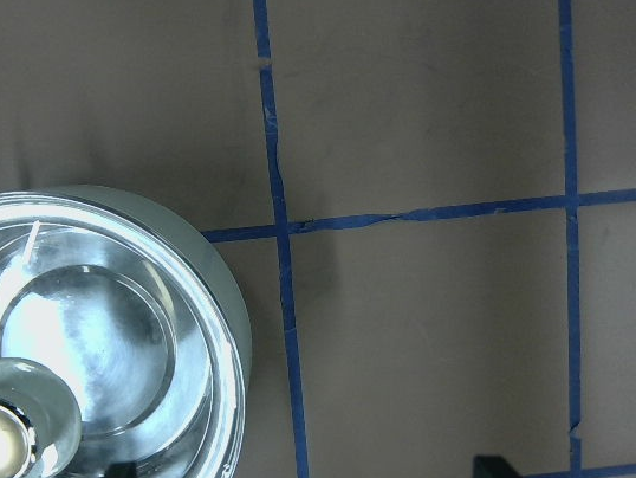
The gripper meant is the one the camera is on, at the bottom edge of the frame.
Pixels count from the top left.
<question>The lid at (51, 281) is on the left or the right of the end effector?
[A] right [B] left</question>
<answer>[B]</answer>
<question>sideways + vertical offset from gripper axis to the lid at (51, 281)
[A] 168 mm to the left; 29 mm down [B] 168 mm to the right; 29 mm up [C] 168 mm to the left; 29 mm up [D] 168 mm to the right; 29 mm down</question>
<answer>[C]</answer>
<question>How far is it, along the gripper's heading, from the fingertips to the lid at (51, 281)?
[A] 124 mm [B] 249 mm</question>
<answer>[B]</answer>
